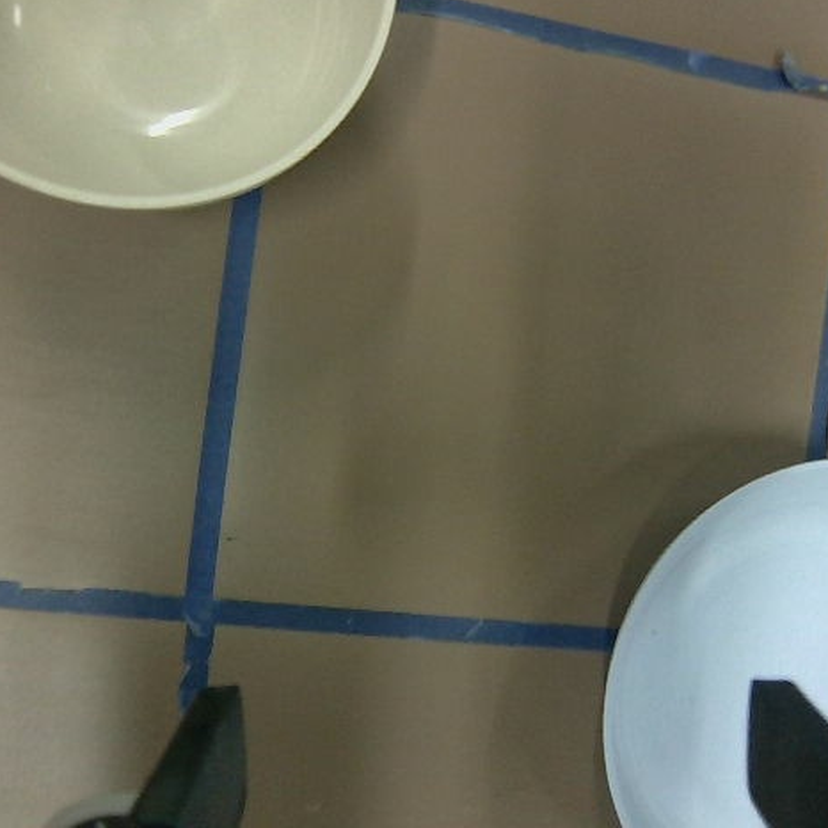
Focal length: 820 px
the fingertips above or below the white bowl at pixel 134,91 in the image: below
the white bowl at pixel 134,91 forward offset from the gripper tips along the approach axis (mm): 140
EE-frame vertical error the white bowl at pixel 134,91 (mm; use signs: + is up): +150
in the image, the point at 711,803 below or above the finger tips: below
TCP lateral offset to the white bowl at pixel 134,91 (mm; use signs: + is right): -114
